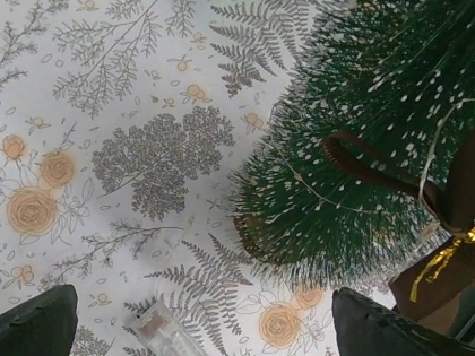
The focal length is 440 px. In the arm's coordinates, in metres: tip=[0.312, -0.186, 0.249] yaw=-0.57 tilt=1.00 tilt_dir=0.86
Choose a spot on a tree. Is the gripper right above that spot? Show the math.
Tree: at (415, 46)
Where the gripper would land: (146, 295)
Error right in the image ≈ 0.046 m
Error up in the image ≈ 0.066 m
Image right, in the arm's axes = (cos(yaw), sin(yaw)) = (cos(-0.57), sin(-0.57)) = (0.842, -0.540)
Image up, in the arm's axes = (-sin(yaw), cos(yaw)) = (0.540, 0.842)
Move = error right · image right + error up · image up = 0.046 · (0.842, -0.540) + 0.066 · (0.540, 0.842) = (0.074, 0.031) m
Target = tip + move = (0.312, -0.186) + (0.074, 0.031) = (0.386, -0.155) m
Length of the move = √(0.074² + 0.031²) = 0.080 m
Lined up (within 0.02 m)? 0.080 ≥ 0.02, so no
